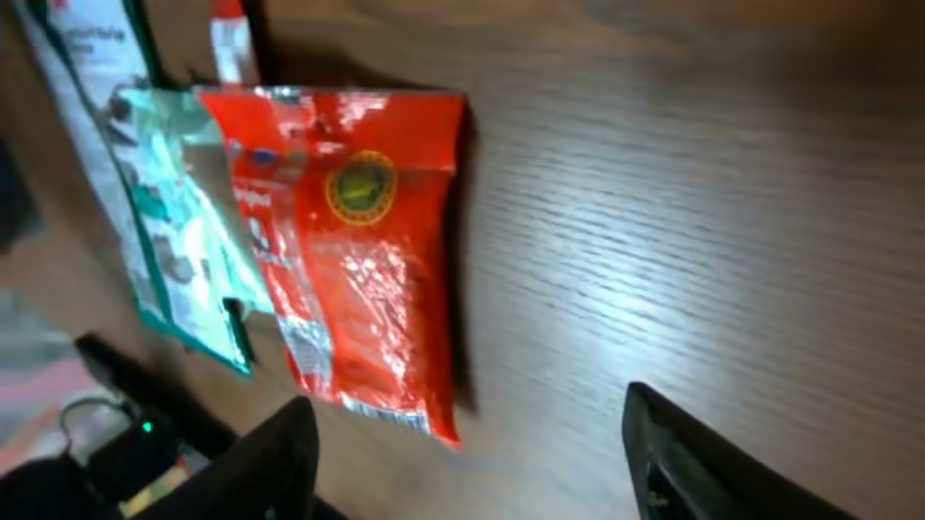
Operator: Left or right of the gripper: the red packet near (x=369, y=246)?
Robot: left
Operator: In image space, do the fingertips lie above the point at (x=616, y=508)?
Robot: yes
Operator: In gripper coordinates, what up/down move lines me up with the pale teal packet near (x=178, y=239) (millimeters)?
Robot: down 37 millimeters
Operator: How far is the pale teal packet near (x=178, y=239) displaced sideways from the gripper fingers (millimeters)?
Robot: left 174 millimeters
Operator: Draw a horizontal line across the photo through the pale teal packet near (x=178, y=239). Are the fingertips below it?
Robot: yes
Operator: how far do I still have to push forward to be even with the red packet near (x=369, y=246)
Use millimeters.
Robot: about 90 millimeters
